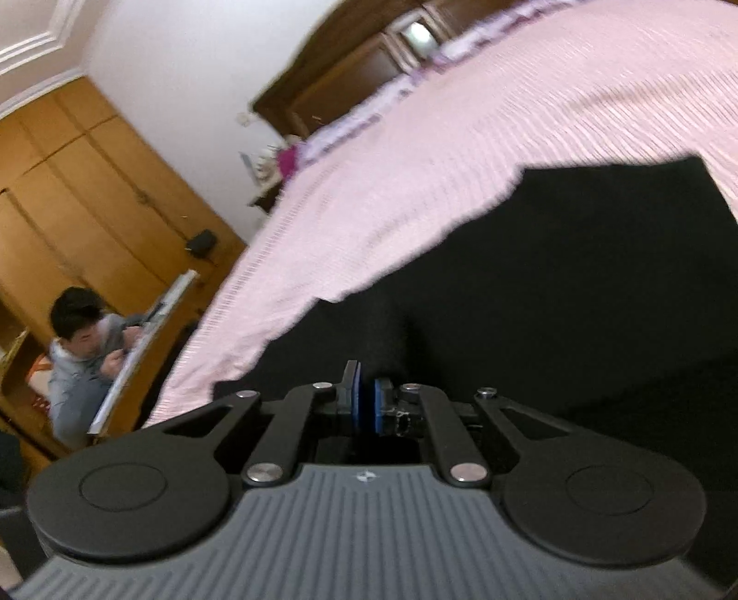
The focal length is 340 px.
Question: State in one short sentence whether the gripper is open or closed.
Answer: The gripper is closed.

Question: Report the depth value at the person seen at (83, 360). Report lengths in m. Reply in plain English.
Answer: Close to 0.933 m.

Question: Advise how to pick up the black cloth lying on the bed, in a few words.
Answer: Pinch an edge and lift gently.

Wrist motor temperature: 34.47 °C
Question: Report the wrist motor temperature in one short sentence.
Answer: The wrist motor temperature is 34.47 °C.

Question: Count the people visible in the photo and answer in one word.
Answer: One

